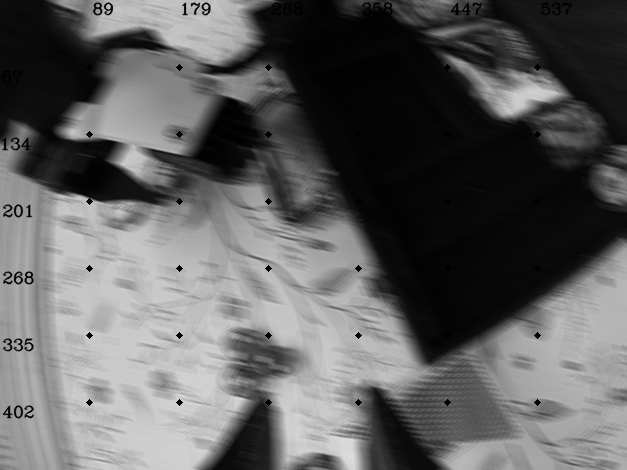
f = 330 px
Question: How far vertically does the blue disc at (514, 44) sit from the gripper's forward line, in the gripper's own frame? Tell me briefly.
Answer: Around 13.2 cm up, I think.

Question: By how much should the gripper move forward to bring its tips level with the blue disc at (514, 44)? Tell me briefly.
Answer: 16.3 cm along the approach axis.

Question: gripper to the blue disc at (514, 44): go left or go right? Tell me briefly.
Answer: right

